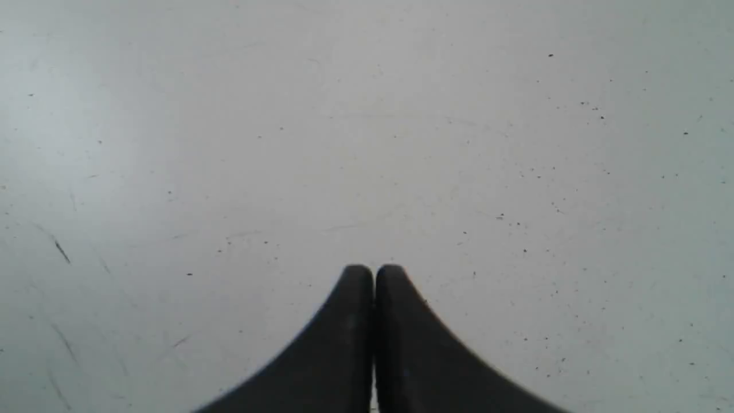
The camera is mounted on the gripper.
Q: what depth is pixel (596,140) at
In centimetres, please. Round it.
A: Estimated at 21 centimetres.
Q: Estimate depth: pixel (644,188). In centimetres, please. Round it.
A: Around 21 centimetres.
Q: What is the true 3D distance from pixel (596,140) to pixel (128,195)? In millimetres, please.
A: Around 187 millimetres.
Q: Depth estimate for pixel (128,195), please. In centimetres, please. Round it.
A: Approximately 20 centimetres.
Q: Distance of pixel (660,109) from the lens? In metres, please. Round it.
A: Looks like 0.22 metres.
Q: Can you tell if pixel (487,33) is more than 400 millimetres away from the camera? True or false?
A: False
